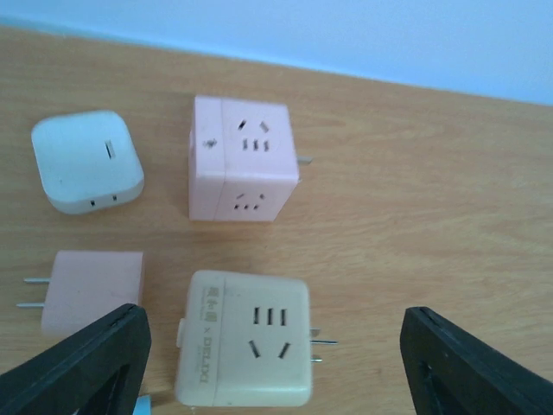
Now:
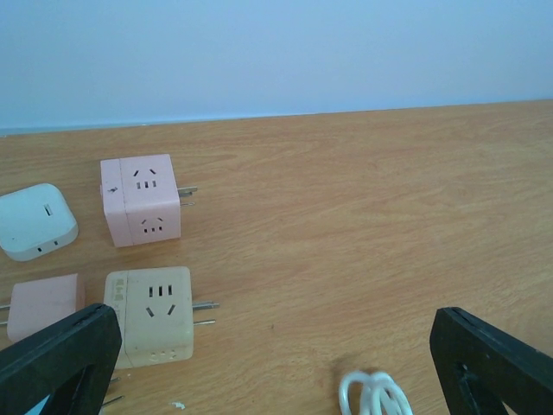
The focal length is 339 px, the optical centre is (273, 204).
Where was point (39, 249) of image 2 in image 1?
[92, 202]
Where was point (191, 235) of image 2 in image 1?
[285, 221]
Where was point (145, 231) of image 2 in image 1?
[236, 207]
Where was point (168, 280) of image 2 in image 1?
[282, 301]
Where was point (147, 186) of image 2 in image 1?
[256, 147]
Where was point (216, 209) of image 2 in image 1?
[317, 191]
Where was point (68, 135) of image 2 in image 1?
[142, 52]
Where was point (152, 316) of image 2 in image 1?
[257, 356]
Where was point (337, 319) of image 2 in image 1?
hidden
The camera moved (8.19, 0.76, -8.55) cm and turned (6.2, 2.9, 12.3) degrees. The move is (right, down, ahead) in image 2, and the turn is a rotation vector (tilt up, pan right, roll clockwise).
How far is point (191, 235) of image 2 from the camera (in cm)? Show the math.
Match in image 1: (285, 221)
Lens distortion: small
Without the rotation = (285, 221) rotated by (-6.2, -2.9, -12.3) degrees = (275, 257)
Disparity in x = 275 - 191 = 84 px
Pixels from centre = 275 - 273 = 2 px
Depth = (focal length * move right - pixels from centre * move ahead) / disparity = (339 * 8.19 - 2 * (-8.55)) / 84 = (2776.41 - (-17.1)) / 84 = 2793.51 / 84 = 33.3 cm
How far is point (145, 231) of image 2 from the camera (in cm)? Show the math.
Match in image 1: (236, 207)
Lens distortion: small
Without the rotation = (236, 207) rotated by (-6.2, -2.9, -12.3) degrees = (224, 254)
Disparity in x = 224 - 145 = 79 px
Pixels from centre = 224 - 273 = -49 px
Depth = (focal length * move right - pixels from centre * move ahead) / disparity = (339 * 8.19 - (-49) * (-8.55)) / 79 = (2776.41 - 418.95) / 79 = 2357.46 / 79 = 29.8 cm
